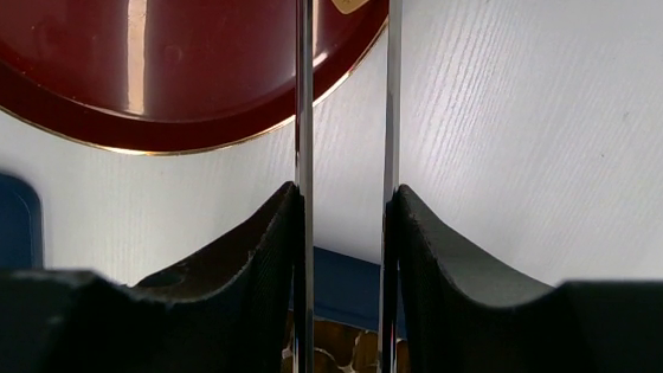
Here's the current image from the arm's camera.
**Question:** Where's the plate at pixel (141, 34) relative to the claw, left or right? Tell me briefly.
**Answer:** left

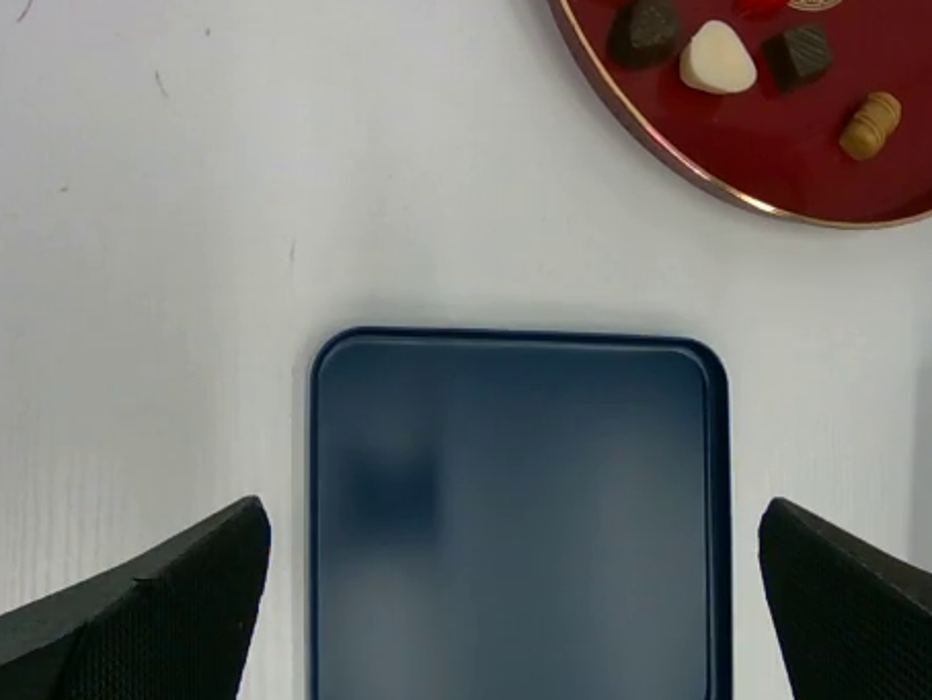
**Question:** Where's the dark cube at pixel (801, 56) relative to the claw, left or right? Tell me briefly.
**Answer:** right

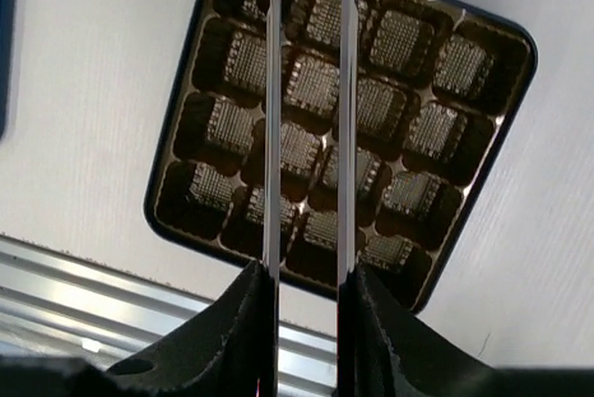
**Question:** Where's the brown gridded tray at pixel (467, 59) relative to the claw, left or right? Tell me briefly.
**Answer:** right

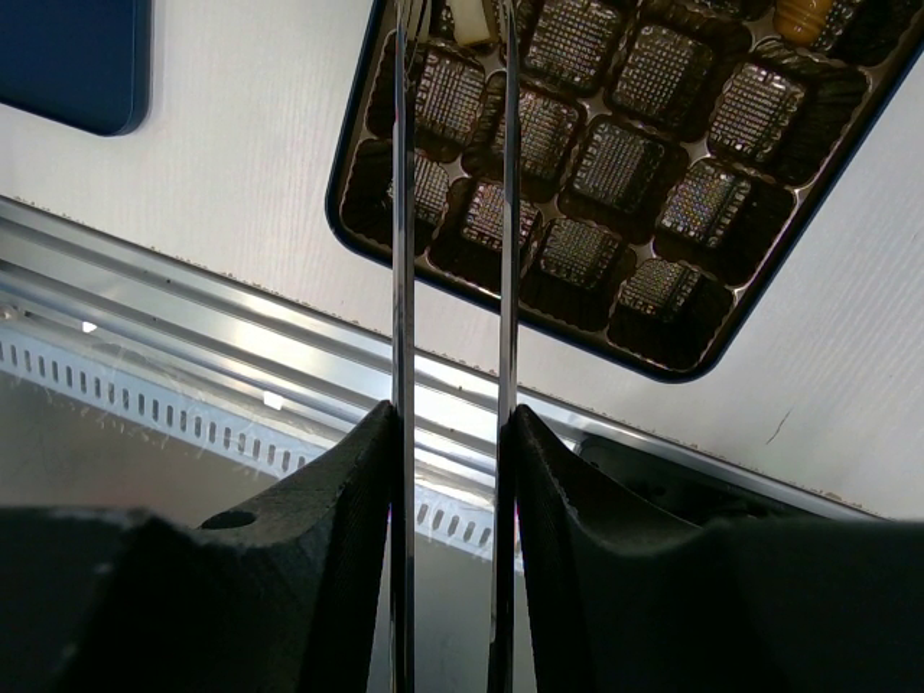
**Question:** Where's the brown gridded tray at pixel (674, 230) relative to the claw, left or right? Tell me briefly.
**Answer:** right

